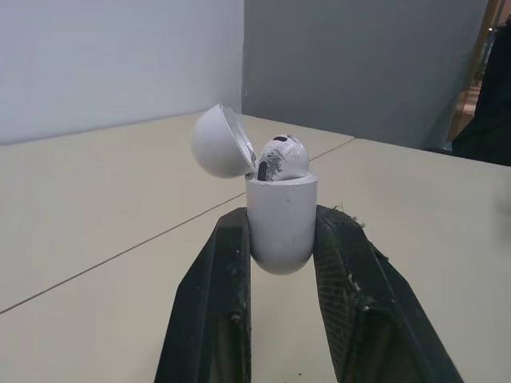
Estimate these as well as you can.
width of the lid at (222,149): 1.5 cm.
